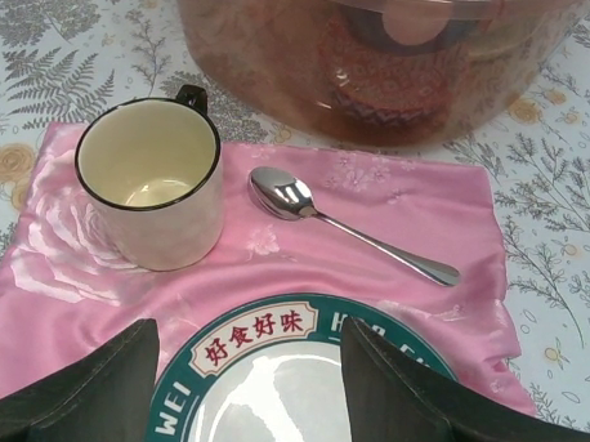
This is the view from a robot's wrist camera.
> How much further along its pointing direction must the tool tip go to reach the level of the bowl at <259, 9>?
0.264m.
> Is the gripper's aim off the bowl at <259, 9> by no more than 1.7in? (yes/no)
Yes.
